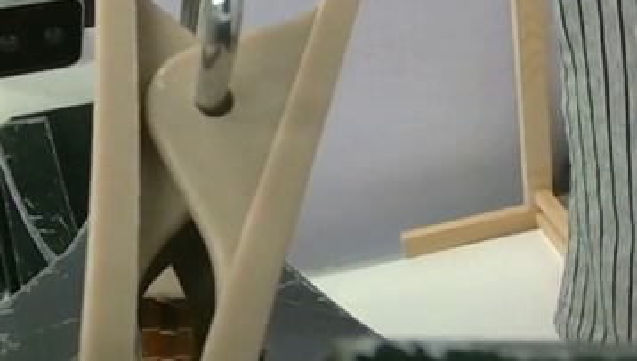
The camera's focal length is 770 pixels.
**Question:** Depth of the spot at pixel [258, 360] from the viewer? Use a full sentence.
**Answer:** The spot at pixel [258, 360] lies at roughly 7.3 cm from the camera.

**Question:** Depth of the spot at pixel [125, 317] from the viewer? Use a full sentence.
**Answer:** The spot at pixel [125, 317] lies at roughly 7.5 cm from the camera.

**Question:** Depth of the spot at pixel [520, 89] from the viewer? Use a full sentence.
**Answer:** The spot at pixel [520, 89] lies at roughly 72.5 cm from the camera.

